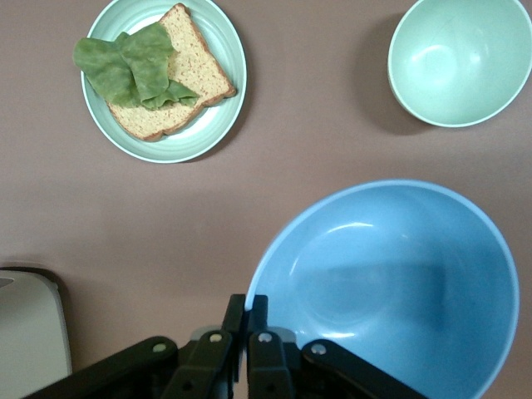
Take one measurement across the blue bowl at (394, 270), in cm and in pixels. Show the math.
True size ~ 11.7 cm
Opposite edges: (281, 232), (516, 323)
Apparent size = sqrt((516 - 281)**2 + (323 - 232)**2) = 252 px
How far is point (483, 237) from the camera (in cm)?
15.1
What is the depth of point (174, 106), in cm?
37.7
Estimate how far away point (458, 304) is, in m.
0.17
